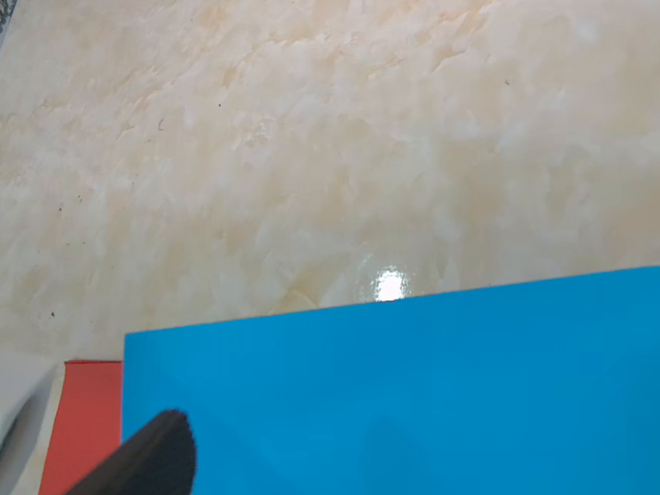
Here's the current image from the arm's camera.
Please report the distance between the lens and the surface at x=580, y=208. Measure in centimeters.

Approximately 25.8 cm.

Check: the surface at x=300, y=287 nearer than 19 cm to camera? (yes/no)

No.

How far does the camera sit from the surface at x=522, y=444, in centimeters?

Approximately 17.1 cm.

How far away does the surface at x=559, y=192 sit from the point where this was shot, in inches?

Approximately 10.5 in.

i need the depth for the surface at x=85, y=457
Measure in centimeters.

Approximately 47.1 cm.

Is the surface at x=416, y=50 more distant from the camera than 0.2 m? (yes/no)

Yes.

